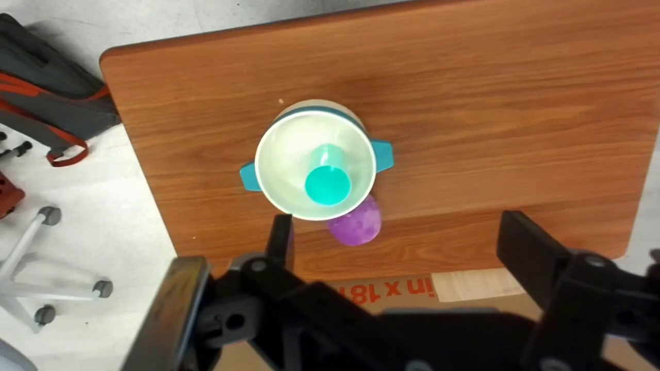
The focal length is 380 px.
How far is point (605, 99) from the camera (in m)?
0.402
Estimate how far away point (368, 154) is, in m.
0.383
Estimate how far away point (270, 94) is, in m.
0.414
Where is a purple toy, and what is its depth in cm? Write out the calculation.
Pixel: (353, 228)
Opposite edges: (336, 239), (379, 211)
Apparent size = √((379 − 336)² + (239 − 211)²) = 51 px
Physical size ≈ 6.1 cm
Distance = focal length × physical size / apparent size = 380 × 6.1 / 51 = 45.5 cm
